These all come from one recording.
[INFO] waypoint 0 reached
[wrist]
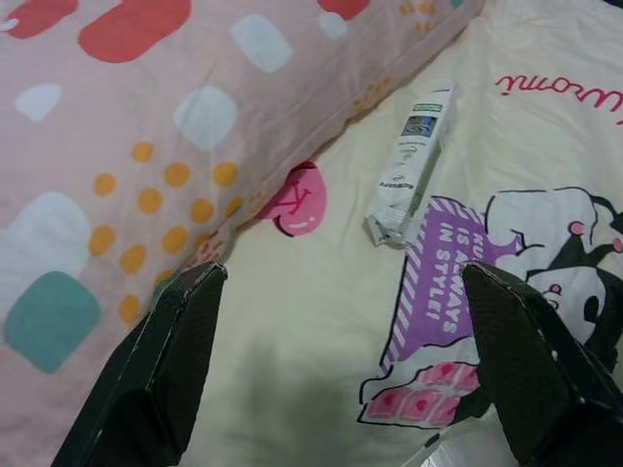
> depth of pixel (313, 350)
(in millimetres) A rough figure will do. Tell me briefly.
282 millimetres, roughly.
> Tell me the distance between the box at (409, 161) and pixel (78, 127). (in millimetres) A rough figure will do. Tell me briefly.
That's roughly 223 millimetres.
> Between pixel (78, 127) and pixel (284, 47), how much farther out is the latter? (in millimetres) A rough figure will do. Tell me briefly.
It's 51 millimetres deeper.
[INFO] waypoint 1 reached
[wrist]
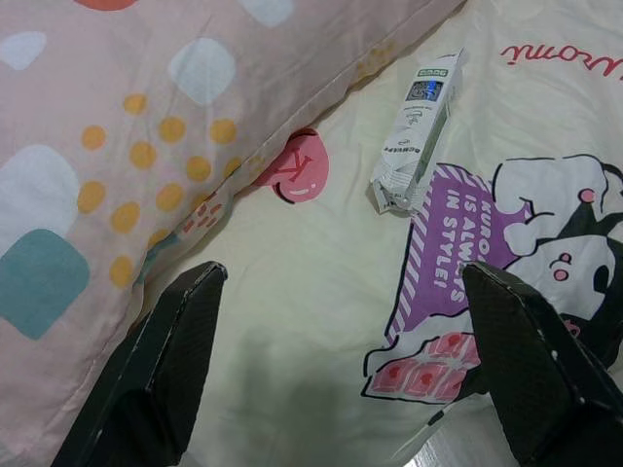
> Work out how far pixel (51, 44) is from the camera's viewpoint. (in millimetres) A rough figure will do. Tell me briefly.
It's roughly 224 millimetres from the lens.
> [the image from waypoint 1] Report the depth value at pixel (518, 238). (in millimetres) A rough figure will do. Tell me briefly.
295 millimetres from the camera.
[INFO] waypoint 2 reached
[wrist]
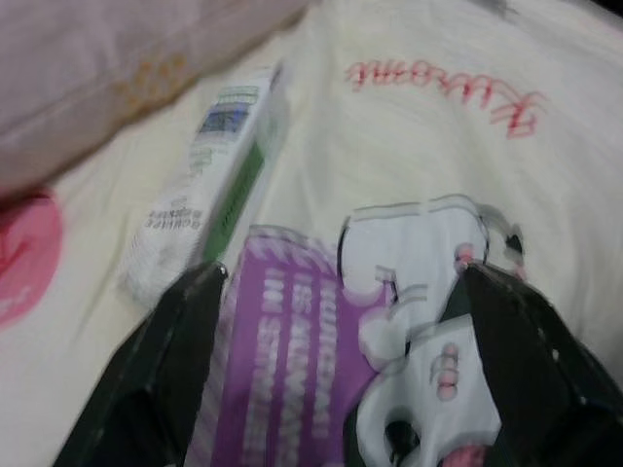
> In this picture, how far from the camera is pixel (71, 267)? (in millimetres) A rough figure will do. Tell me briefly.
Depth: 177 millimetres.
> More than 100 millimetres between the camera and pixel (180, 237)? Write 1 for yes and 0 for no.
1
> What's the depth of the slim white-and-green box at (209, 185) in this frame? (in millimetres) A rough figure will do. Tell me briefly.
It's about 179 millimetres away.
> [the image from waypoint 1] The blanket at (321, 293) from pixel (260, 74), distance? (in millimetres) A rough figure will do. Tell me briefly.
My estimate is 148 millimetres.
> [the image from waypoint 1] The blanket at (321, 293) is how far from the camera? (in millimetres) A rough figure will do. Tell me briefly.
I'd say 273 millimetres.
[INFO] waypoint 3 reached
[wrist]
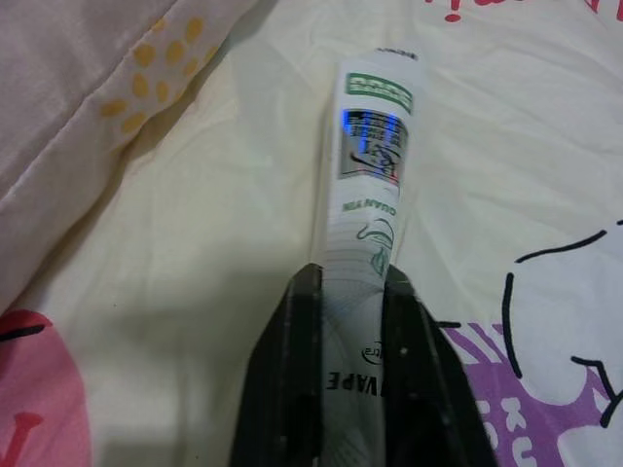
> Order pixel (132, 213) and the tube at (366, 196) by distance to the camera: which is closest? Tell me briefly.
I'd say the tube at (366, 196).
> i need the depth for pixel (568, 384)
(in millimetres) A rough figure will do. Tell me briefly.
I'd estimate 126 millimetres.
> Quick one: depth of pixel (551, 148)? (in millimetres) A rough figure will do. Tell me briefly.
Somewhere near 161 millimetres.
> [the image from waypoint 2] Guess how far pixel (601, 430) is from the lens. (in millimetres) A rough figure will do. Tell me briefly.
65 millimetres.
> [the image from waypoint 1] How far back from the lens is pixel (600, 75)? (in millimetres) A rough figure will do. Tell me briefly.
363 millimetres or so.
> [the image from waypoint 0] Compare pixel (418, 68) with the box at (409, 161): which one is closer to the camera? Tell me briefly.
Looks like the box at (409, 161).
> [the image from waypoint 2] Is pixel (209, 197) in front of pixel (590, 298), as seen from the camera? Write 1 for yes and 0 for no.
1
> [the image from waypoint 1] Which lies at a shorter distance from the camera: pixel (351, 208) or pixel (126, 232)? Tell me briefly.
The closer one is pixel (126, 232).
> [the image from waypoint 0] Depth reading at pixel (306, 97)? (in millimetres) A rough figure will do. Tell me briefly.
296 millimetres or so.
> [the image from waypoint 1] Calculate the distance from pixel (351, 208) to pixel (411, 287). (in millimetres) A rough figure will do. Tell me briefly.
71 millimetres or so.
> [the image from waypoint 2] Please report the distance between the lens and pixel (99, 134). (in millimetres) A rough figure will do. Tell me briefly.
Maybe 210 millimetres.
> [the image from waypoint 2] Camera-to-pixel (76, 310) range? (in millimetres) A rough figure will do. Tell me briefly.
168 millimetres.
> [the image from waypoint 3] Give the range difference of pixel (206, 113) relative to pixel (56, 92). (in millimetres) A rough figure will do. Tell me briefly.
Roughly 50 millimetres farther from the camera.
